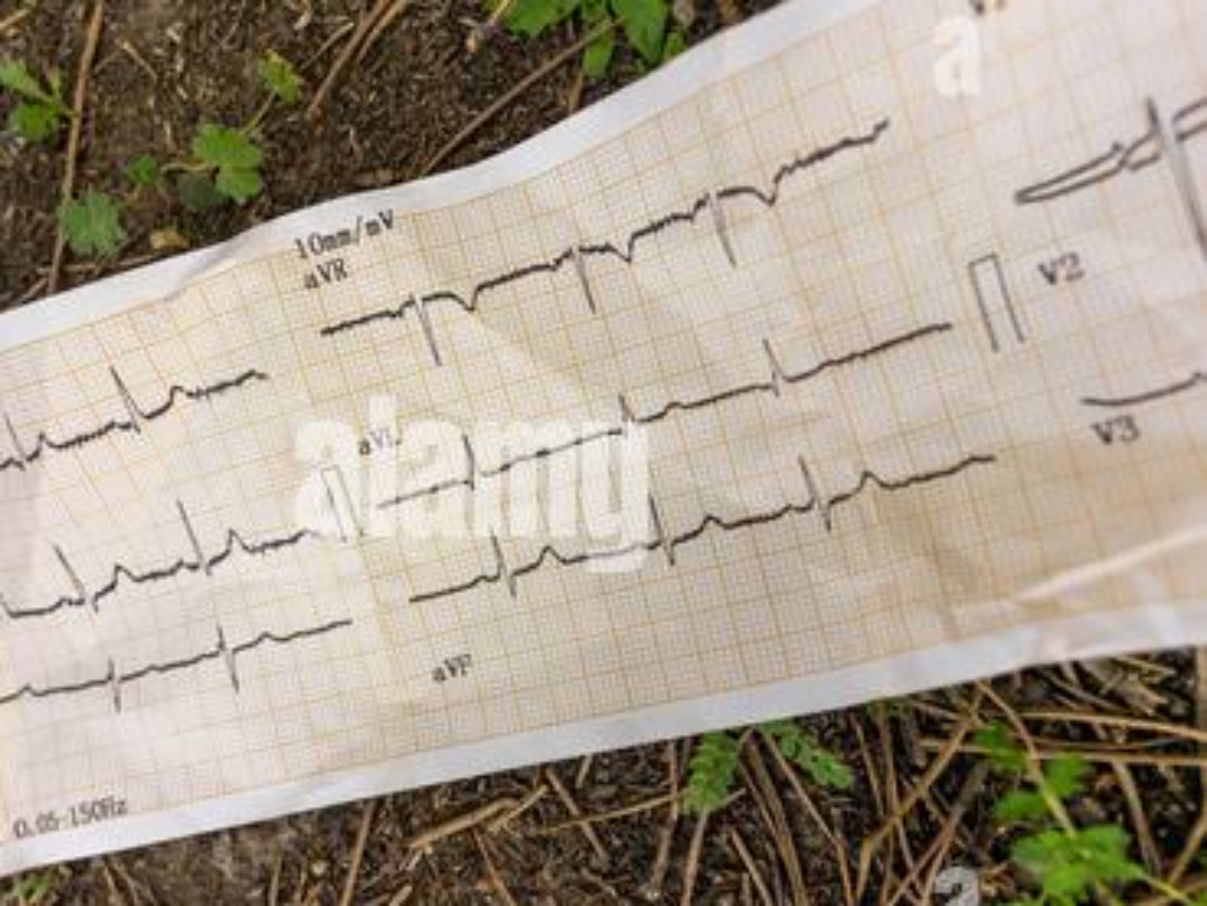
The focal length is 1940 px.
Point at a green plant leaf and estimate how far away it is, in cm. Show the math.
Position in the image: (1077, 858)
Opposite edges: (1015, 858), (1133, 861)
Span in pixels = √((1133 − 1015)² + (861 − 858)²) = 118 px
True span ≈ 1.7 cm
Depth = focal length × true span / span in pixels = 1940 × 1.7 / 118 = 27.9 cm
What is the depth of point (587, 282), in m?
0.292
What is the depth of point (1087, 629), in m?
0.273
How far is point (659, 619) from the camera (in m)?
0.293
